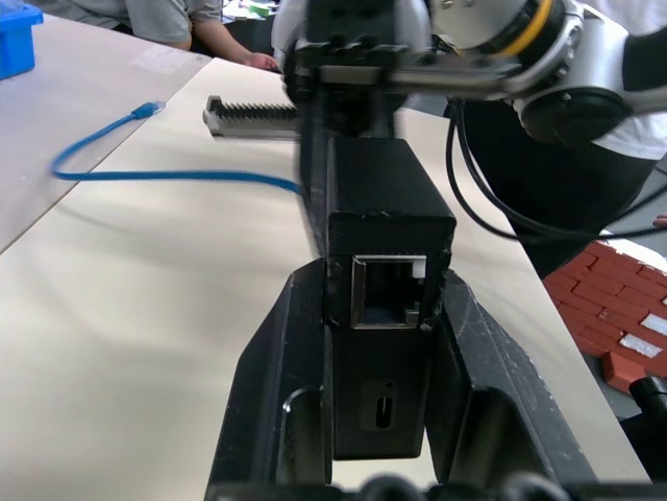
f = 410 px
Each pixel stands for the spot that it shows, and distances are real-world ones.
Say how far point [83, 141] is from point [556, 331].
=> Approx. 42.5 cm
For point [182, 305] and point [423, 24], whose distance to the camera is larger?
=> Point [182, 305]
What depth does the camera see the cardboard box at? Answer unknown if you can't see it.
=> unknown
At which pixel can you see the small black box, and how far away, in centimetres? Answer unknown if you can't see it.
=> [389, 260], 7.0 cm
